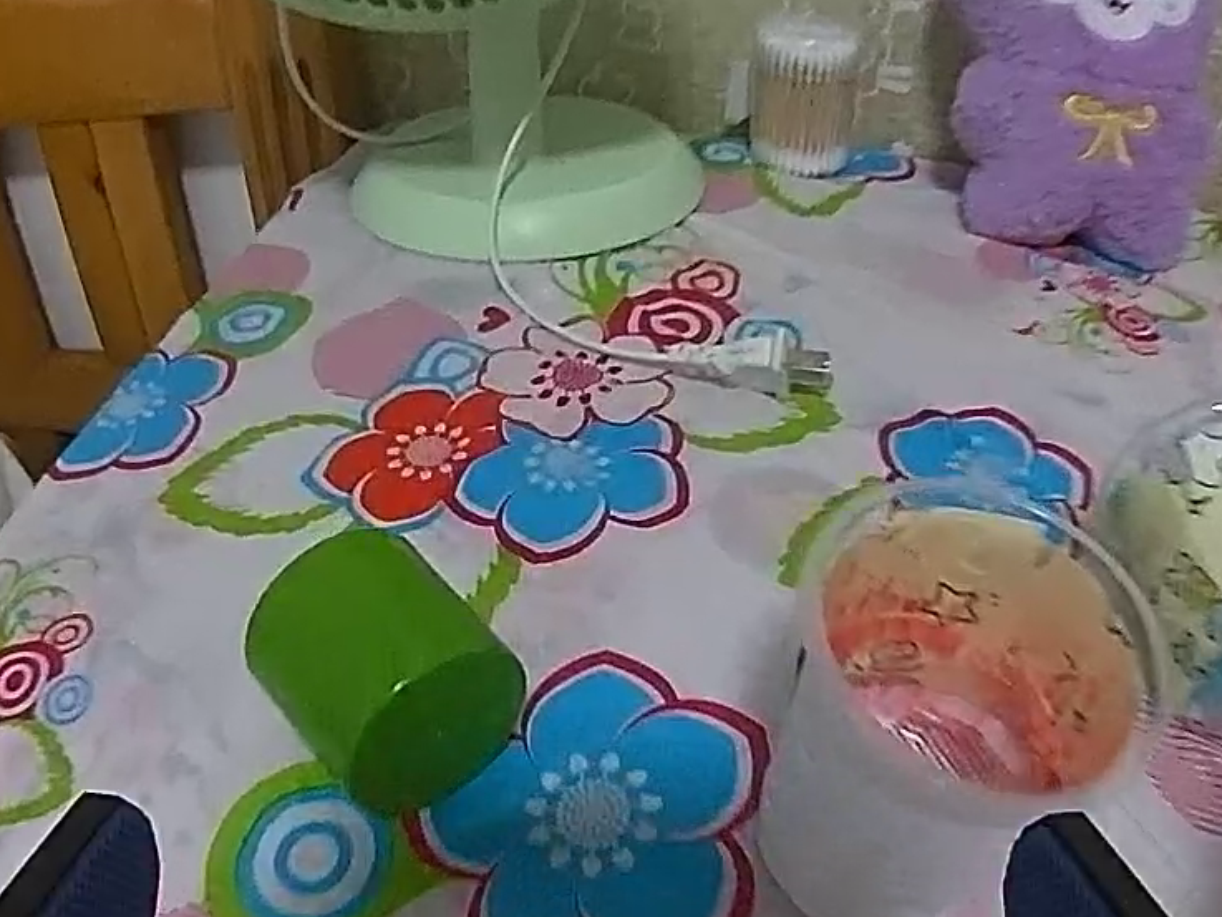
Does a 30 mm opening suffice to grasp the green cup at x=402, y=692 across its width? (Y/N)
N.
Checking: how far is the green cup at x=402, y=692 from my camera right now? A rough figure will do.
That's 207 mm.
